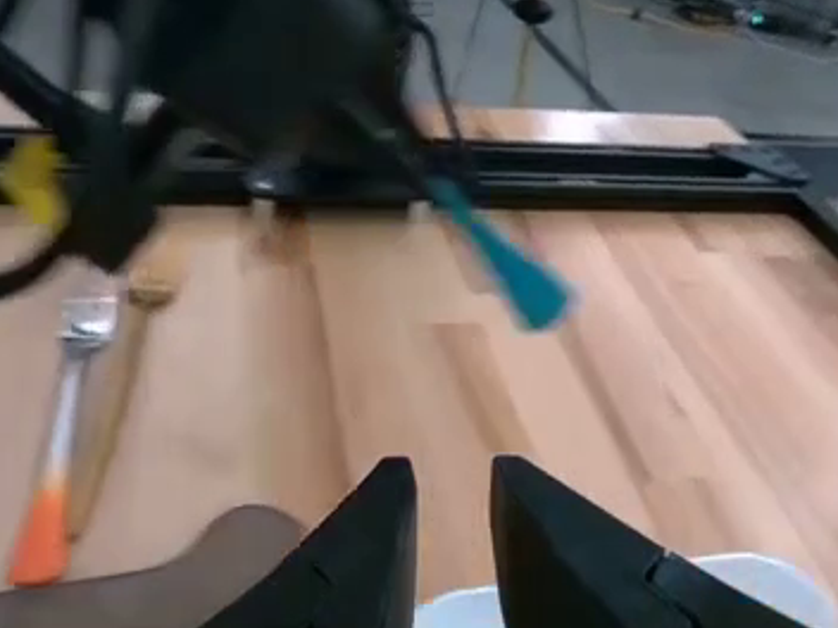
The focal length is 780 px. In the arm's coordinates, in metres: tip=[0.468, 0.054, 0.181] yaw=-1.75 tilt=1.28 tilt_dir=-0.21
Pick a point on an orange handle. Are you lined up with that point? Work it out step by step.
Orange handle: at (46, 529)
Where the gripper would land, going straight down: below the picture
Offset right in the picture: about -0.135 m
Offset up in the picture: about 0.132 m
Picture right, in the arm's axes = (cos(yaw), sin(yaw)) = (cos(-1.75), sin(-1.75)) = (-0.178, -0.984)
Picture up, in the arm's axes = (-sin(yaw), cos(yaw)) = (0.984, -0.178)
Move = offset right * picture right + offset up * picture up = -0.135 * (-0.178, -0.984) + 0.132 * (0.984, -0.178) = (0.154, 0.109) m
Target = tip + move = (0.468, 0.054) + (0.154, 0.109) = (0.622, 0.163) m
Distance to move = sqrt(0.154^2 + 0.109^2) = 0.189 m
Lined up (within 0.02 m)? 0.189 >= 0.02, so no
